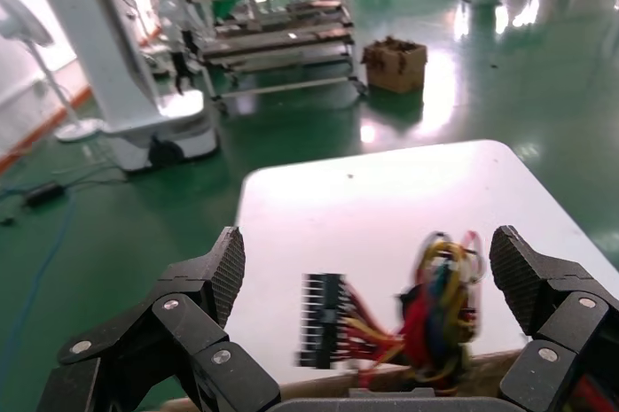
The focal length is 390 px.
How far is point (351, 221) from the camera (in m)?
0.71
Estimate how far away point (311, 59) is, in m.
3.45
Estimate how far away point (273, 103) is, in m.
2.94
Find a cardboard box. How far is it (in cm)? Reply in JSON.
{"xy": [395, 58], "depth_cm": 266.4}
